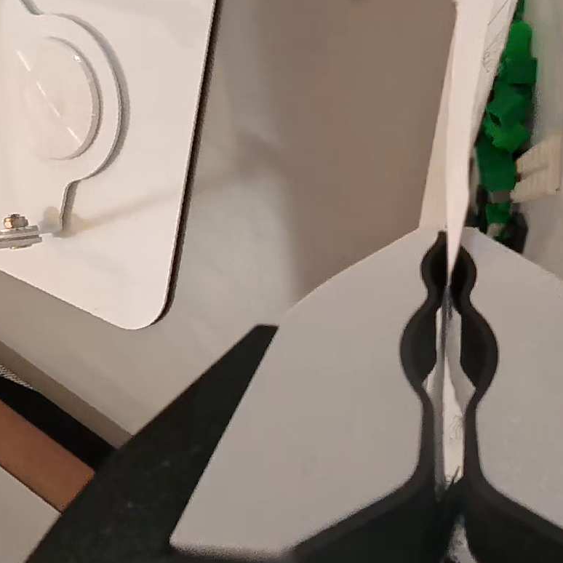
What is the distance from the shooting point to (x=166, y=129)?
32.7cm

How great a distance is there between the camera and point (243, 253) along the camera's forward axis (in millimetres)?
321

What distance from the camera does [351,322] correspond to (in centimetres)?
9.7

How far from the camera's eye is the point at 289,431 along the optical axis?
8.0 centimetres

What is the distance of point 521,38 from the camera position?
4.88 inches

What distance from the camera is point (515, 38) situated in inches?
4.92

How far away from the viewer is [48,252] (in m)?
0.39

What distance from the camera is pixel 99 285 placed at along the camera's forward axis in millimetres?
377

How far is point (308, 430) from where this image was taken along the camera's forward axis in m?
0.08
